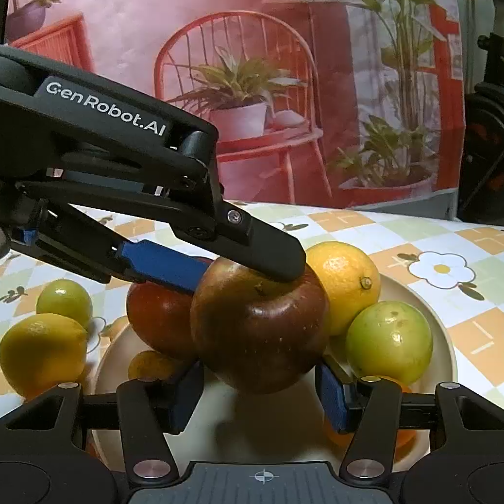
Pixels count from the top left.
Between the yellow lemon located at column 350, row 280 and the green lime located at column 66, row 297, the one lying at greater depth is the green lime.
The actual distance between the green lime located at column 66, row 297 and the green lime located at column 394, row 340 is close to 222 millimetres.
